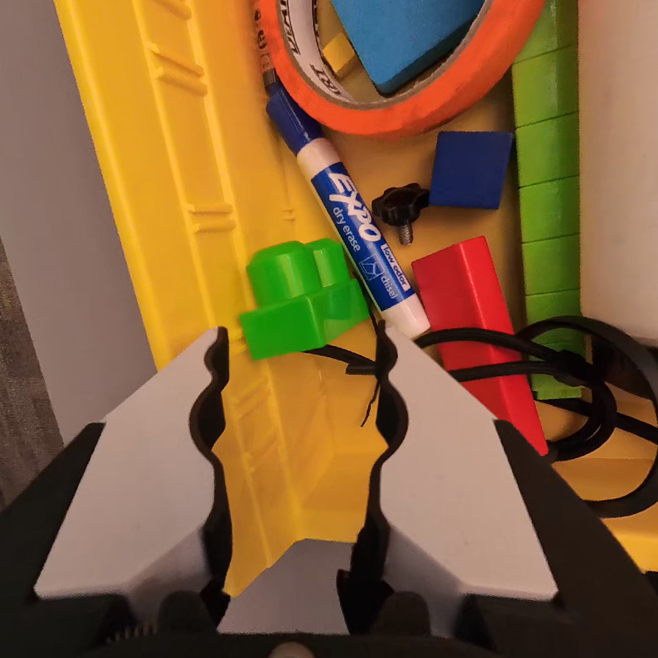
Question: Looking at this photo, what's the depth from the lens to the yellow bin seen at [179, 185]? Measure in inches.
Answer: Approximately 5.7 inches.

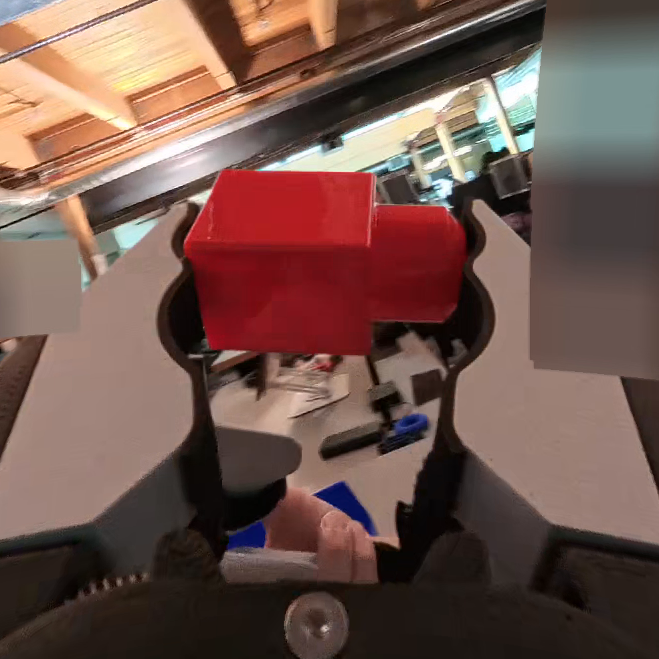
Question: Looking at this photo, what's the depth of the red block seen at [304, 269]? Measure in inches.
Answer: Approximately 4.4 inches.

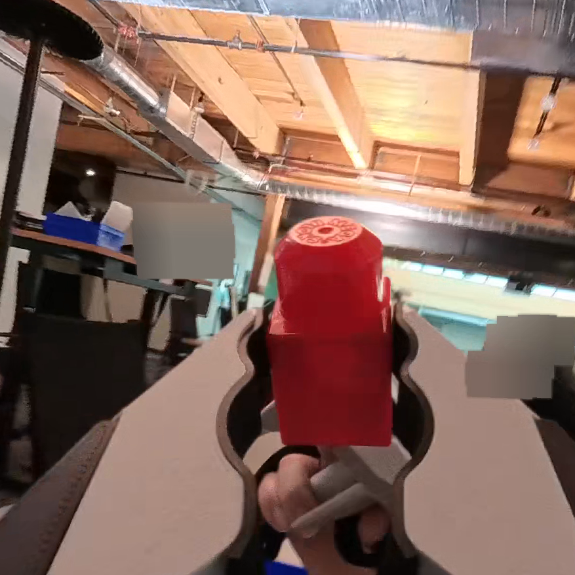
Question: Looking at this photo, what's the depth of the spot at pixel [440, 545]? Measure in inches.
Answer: Approximately 2.6 inches.

